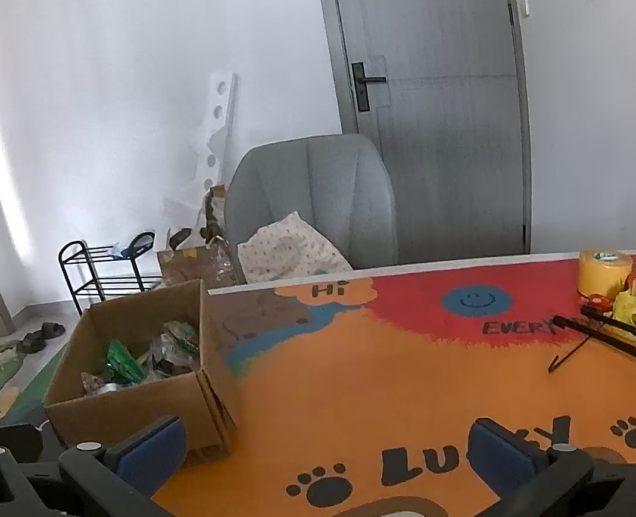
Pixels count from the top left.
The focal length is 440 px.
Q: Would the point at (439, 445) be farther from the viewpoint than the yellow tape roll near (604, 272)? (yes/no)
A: No.
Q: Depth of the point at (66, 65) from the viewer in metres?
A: 2.01 metres.
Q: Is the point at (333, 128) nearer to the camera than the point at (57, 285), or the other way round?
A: The point at (333, 128).
